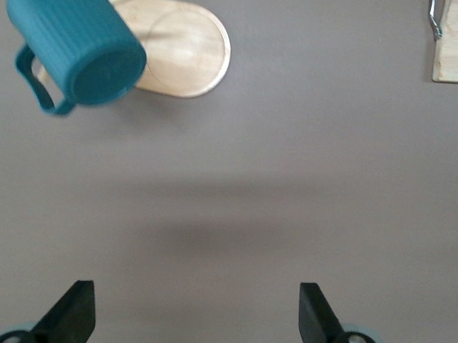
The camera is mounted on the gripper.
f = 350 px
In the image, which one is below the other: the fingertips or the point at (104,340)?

In the image, the point at (104,340) is below the fingertips.

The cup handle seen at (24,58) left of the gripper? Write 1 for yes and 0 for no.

1

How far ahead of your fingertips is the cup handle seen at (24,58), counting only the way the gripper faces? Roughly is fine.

Estimated 184 millimetres.

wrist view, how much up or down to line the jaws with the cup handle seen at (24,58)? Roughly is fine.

Should be 142 millimetres up.

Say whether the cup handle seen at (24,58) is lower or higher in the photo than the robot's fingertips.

The cup handle seen at (24,58) is higher in the photo.

